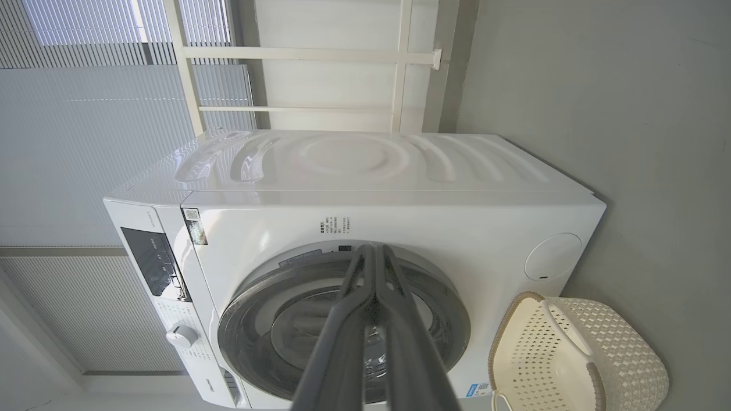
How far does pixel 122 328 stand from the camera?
5.200 ft

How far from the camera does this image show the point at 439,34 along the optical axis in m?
1.058

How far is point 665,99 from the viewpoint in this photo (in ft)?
1.238

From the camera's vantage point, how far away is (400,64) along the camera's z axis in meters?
1.090

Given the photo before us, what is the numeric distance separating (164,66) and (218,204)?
3.385 feet

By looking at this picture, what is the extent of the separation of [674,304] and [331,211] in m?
0.489

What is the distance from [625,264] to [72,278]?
2.198 m

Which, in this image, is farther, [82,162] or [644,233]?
[82,162]

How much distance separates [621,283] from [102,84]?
1.686 metres

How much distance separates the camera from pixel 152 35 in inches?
40.20

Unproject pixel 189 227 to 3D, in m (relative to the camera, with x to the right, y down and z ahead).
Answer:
(-0.251, 0.032, 0.406)

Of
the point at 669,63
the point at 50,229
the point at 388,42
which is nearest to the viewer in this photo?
the point at 669,63

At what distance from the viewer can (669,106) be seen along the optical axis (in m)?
0.373

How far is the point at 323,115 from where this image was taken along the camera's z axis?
1.205 m

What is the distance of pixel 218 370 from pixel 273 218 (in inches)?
14.64

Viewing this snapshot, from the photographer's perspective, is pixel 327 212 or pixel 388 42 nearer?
pixel 327 212

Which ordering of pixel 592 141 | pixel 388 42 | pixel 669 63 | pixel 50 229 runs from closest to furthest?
pixel 669 63, pixel 592 141, pixel 388 42, pixel 50 229

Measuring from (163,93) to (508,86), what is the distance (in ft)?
4.100

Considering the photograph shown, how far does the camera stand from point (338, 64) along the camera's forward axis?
1114 millimetres

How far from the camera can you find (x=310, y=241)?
42.7cm

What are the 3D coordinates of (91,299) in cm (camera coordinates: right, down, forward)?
(-148.1, 50.7, 148.7)

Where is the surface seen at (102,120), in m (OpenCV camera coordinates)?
(-1.082, -0.350, 1.136)

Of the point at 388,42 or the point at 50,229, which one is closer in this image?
the point at 388,42
